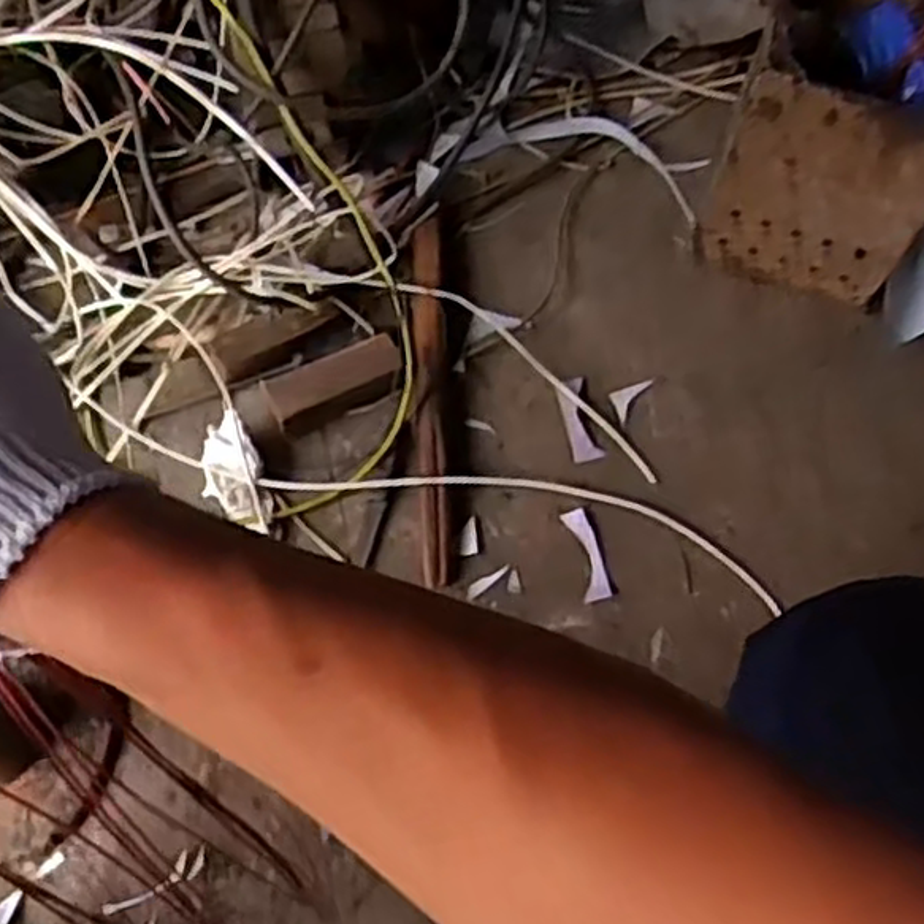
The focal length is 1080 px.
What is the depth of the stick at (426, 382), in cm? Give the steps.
Edges: (424, 221), (433, 588)
Physical size ≈ 34.8 cm
Apparent size = √((433 - 424)² + (588 - 221)²) = 367 px
Depth = focal length · physical size / apparent size = 1080 · 34.8 / 367 = 102.4 cm
